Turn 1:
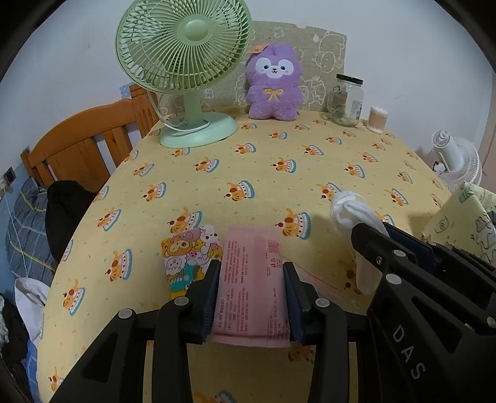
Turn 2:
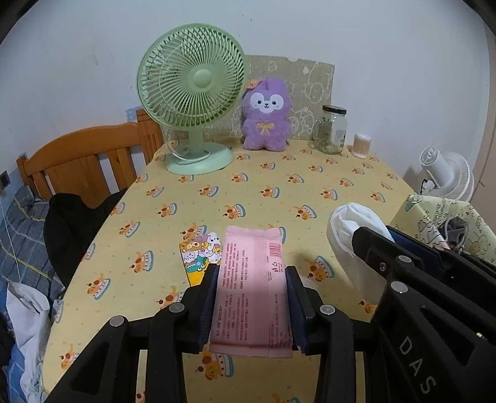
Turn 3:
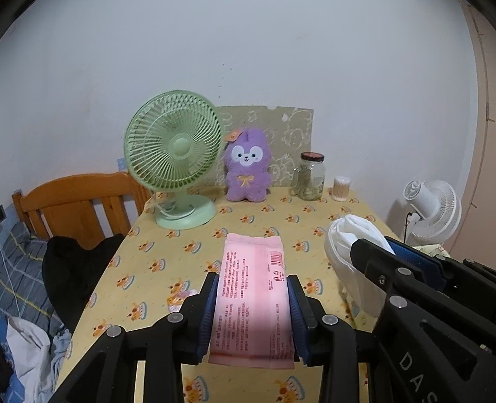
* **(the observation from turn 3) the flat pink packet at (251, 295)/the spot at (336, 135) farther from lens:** spot at (336, 135)
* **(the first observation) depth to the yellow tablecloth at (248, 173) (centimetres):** 25.8
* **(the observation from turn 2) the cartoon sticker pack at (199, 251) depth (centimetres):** 23.2
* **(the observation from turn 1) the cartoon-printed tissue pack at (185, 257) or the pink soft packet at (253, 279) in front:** pink soft packet
